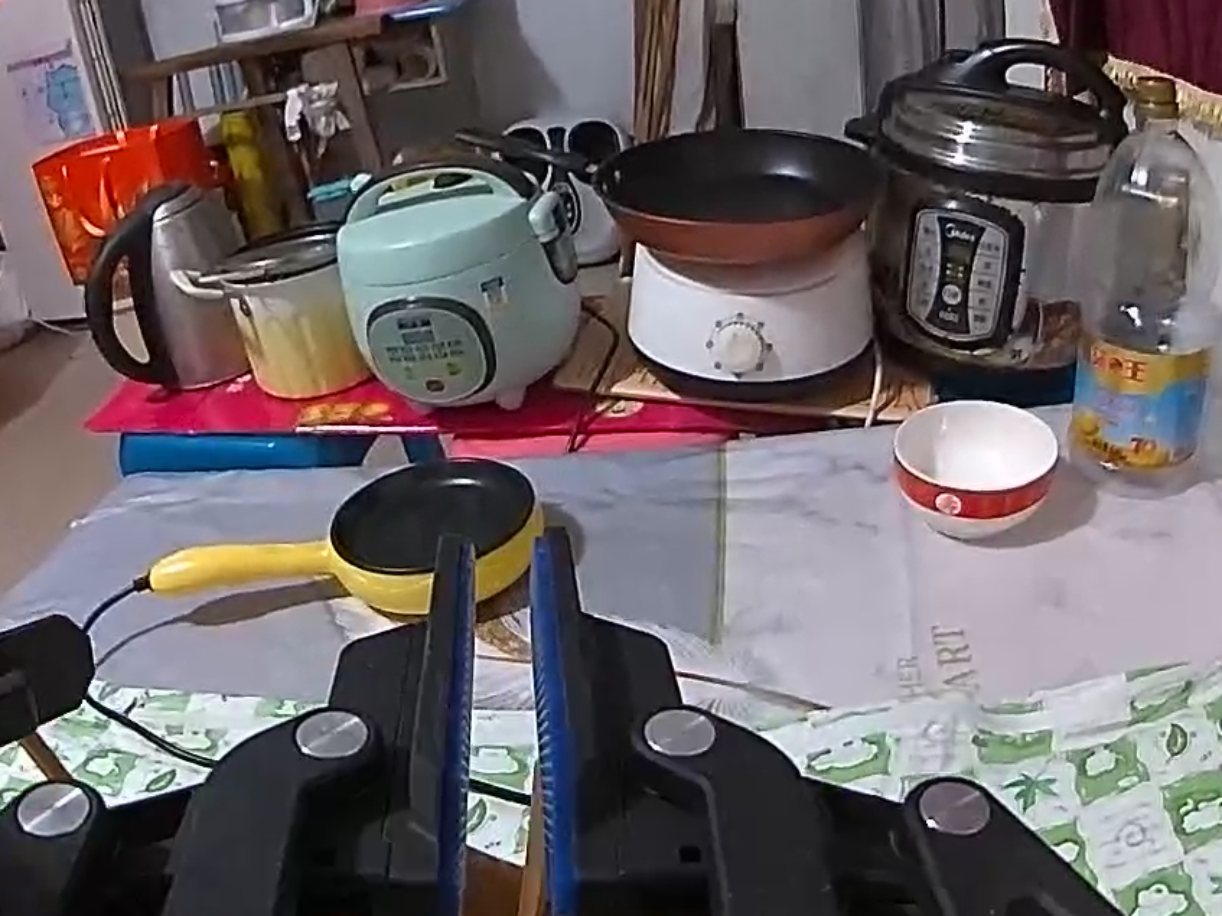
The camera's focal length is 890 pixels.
> Left or right: which way does the rice cooker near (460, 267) travel to reach the fridge near (35, 72) in this shot?
left
> Is the fridge near (35, 72) a place that the rice cooker reaches by moving closer to the camera or farther from the camera?
farther
> In this gripper camera view, is the rice cooker narrow enough to fit between fingers that open to 40 centimetres? Reply YES or NO.
YES
> Assuming the rice cooker stays put, should the fridge near (35, 72) be carried down or up in the picture to reach it?
down
